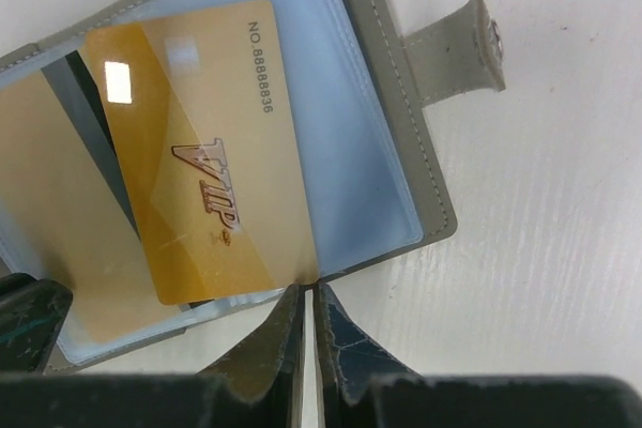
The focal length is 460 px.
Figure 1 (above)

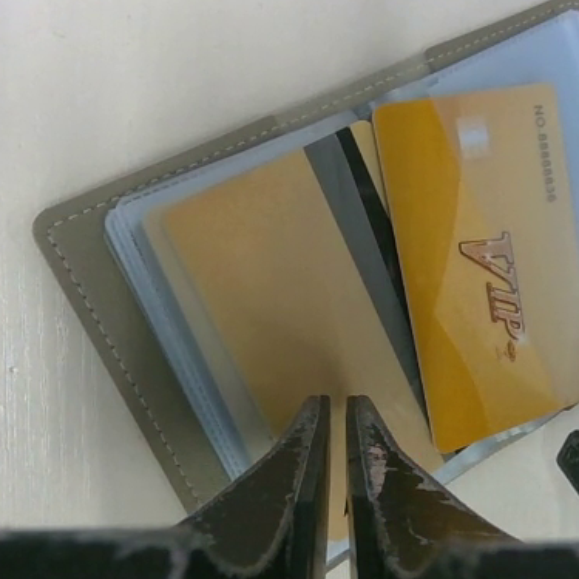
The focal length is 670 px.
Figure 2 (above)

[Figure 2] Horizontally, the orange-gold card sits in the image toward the right.
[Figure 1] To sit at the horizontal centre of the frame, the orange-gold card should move right.
